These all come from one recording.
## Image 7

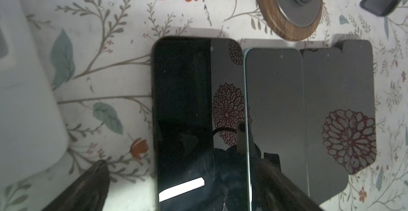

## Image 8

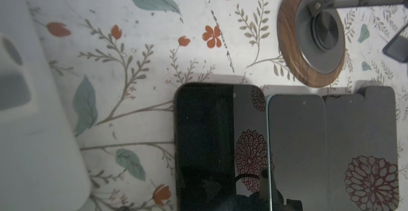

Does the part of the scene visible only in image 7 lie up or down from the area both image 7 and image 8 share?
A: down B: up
A
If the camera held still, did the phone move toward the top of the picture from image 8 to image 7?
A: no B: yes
B
